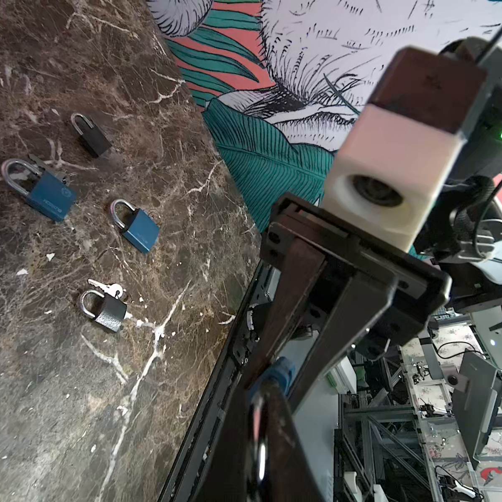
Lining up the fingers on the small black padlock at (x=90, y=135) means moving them 20 centimetres left and 4 centimetres up.
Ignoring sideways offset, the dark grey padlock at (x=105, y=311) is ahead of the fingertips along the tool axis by 18 centimetres.
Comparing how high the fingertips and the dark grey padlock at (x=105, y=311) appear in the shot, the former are lower.
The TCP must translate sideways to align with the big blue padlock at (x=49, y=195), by 20 centimetres left.
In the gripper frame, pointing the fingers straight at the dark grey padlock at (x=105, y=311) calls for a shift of 16 centimetres left and 11 centimetres down.
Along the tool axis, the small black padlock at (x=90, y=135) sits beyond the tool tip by 31 centimetres.
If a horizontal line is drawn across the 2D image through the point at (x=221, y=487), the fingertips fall above it.
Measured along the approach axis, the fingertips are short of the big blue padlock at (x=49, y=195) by 21 centimetres.
